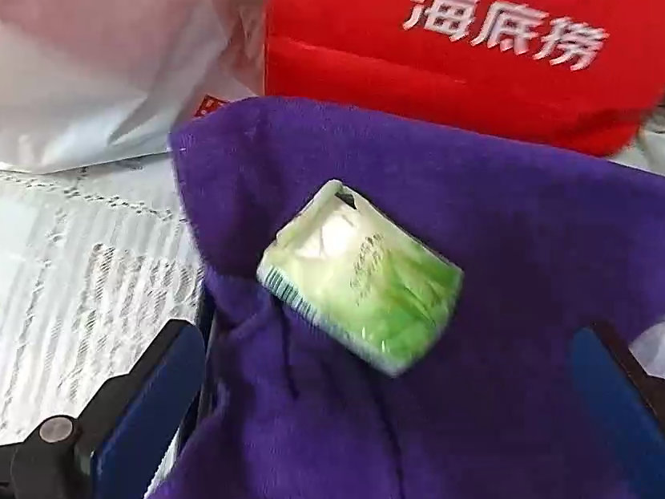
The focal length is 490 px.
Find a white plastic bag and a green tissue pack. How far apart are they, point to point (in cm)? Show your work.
White plastic bag: at (21, 8), depth: about 11.9 cm
Green tissue pack: at (341, 265), depth: about 19.7 cm
Offset in the image plane: about 13.5 cm
Depth offset = 19.7 - 11.9 = 7.8 cm
Distance = sqrt(offset in the image plane^2 + depth offset^2) = sqrt(13.5^2 + 7.8^2) = 15.6 cm
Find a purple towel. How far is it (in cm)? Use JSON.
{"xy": [466, 475], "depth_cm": 18.6}
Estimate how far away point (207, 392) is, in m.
0.166
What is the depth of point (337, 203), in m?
0.212
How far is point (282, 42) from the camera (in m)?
0.238
